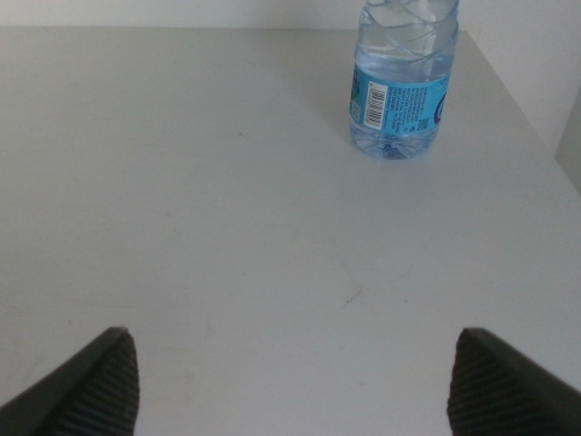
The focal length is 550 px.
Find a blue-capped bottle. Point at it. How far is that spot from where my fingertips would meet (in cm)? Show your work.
Where the fingertips would meet: pixel (298, 362), depth ≈ 11.9 cm
Blue-capped bottle: pixel (409, 28), depth ≈ 33.9 cm
Ahead = object depth - fingertip depth = 33.9 - 11.9 = 22.0 cm
Right of the fingertips ≈ 8.0 cm
Down from the fingertips ≈ -14.8 cm
Distance = √(ahead² + right² + down²) = √(22.0² + 8.0² + (-14.8)²) = 27.7 cm
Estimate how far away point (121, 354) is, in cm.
10.4
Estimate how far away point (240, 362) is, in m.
0.26
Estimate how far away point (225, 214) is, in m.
0.35
